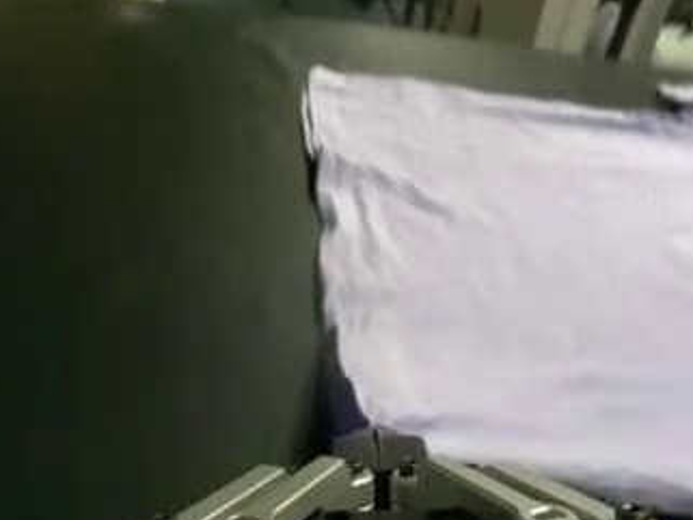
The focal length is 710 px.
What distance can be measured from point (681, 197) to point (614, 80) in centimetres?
21.6

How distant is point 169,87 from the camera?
0.517m

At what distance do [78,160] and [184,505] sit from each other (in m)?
0.249

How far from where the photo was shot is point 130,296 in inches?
13.12

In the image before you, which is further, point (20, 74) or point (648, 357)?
point (20, 74)

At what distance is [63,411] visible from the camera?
0.274 m

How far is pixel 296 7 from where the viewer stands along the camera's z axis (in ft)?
10.703

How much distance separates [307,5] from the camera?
3.322 metres

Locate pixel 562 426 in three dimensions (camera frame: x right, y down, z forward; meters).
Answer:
(0.091, 0.070, 0.298)

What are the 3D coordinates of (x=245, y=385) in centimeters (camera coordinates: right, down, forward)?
(-4.3, 5.3, 30.0)

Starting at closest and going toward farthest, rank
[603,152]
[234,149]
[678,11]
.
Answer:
[234,149], [603,152], [678,11]

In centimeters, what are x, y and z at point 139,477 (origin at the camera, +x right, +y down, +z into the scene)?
(-7.5, 7.9, 25.5)

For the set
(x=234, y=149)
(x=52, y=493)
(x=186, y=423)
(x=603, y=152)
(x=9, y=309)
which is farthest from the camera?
(x=603, y=152)

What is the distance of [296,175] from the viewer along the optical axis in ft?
1.459

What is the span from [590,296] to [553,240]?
53 mm

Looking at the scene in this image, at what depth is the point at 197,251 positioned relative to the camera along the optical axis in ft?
1.208

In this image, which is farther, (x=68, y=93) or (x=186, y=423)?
(x=68, y=93)

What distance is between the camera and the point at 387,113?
1.745ft

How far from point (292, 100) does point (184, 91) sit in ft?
0.257

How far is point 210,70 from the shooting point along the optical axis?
551 mm

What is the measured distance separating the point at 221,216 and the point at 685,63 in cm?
294.4

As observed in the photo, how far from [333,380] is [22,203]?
0.663ft
